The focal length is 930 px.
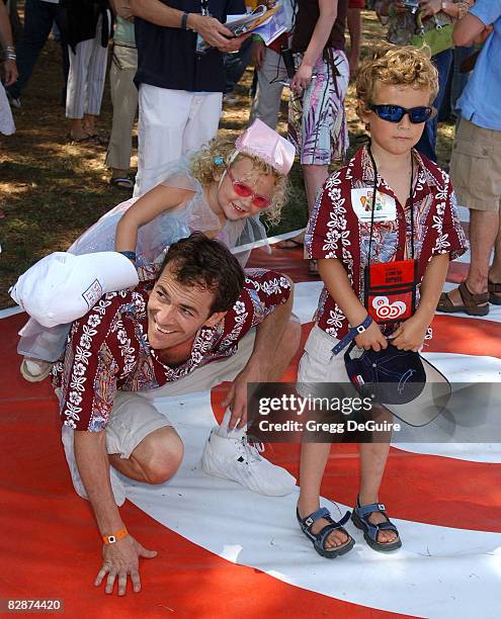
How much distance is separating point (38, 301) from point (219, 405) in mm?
1213

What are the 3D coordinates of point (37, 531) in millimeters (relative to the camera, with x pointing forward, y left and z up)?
(2590, 590, -617)

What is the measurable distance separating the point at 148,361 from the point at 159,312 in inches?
8.9

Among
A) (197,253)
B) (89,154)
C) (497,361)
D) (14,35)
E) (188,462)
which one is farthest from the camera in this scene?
(14,35)

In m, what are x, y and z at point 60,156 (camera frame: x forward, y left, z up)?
(6.62, 1.35, 1.09)

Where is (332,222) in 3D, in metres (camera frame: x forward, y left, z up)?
(2.55, -0.22, 0.24)

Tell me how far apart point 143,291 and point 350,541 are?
2.99 feet

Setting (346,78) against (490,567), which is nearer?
(490,567)

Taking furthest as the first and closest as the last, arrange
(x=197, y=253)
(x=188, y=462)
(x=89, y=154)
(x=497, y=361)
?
(x=89, y=154), (x=497, y=361), (x=188, y=462), (x=197, y=253)

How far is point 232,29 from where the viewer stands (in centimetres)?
401

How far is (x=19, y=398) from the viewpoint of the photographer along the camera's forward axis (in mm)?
3324

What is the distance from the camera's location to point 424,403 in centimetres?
312

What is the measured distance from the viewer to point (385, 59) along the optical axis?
2.51 meters

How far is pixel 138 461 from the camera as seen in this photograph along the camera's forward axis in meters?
2.70

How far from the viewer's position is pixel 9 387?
3.39 meters

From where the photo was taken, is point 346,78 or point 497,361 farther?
point 346,78

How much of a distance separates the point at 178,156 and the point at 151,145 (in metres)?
0.14

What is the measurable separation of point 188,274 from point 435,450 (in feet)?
4.22

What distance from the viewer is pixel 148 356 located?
8.28 ft

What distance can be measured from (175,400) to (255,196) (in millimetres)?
908

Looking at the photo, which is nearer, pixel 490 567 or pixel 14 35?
pixel 490 567

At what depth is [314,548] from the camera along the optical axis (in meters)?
2.63

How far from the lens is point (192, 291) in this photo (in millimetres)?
2354
